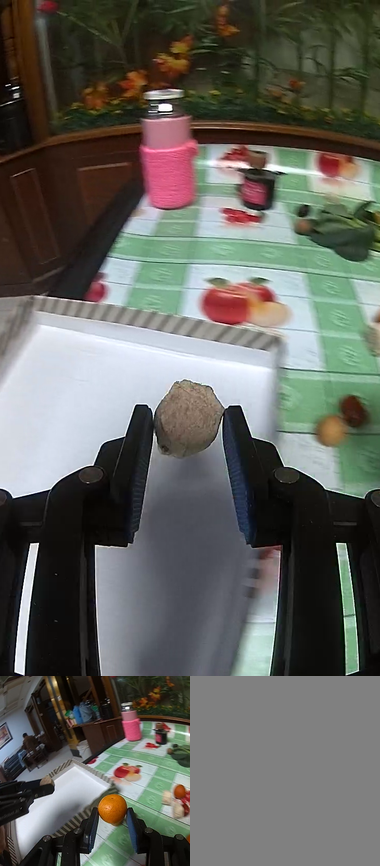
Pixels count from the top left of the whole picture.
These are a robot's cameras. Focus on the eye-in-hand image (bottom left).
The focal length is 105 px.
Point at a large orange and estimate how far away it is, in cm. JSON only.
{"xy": [112, 811], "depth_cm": 10.7}
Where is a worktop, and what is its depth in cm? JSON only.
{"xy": [152, 772], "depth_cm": 27.8}
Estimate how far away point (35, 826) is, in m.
0.21
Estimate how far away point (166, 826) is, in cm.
16.5
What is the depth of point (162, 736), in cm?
35.8
